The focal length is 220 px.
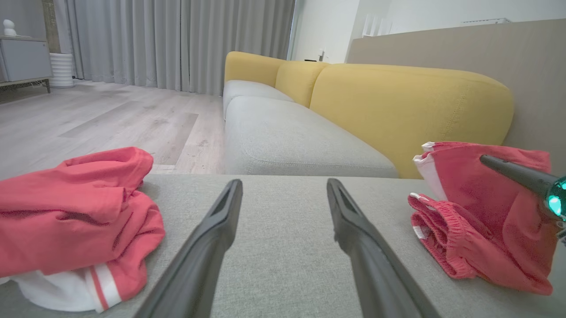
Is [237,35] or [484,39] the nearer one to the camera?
[484,39]

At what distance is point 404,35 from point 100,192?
1548 millimetres

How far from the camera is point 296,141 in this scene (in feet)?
2.322

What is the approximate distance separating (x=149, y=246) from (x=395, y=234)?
0.997ft

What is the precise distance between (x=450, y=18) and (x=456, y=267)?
146.9cm

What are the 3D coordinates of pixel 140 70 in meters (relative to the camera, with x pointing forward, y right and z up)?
(2.969, -2.010, 1.392)

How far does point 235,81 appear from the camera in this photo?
234.7 centimetres

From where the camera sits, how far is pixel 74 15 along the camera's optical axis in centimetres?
251.0

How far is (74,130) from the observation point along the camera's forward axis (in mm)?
1324

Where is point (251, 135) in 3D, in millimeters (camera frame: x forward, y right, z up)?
(731, -107, 112)

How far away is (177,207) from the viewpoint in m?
0.288

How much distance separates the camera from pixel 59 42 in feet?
7.211

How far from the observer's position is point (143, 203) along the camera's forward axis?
23.6 cm

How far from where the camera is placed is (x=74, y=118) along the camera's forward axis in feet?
4.989

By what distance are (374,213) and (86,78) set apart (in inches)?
157.92

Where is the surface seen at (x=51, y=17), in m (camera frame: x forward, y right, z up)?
(2.037, -2.397, 1.577)

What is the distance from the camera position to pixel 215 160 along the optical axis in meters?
1.292

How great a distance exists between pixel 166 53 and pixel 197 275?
370.9cm

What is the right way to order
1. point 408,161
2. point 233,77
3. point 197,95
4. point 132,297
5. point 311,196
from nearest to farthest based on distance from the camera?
point 132,297
point 311,196
point 408,161
point 233,77
point 197,95

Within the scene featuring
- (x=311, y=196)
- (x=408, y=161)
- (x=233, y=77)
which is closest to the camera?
(x=311, y=196)

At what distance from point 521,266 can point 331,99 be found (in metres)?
1.248

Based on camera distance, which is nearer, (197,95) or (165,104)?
(165,104)

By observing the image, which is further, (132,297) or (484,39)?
(484,39)
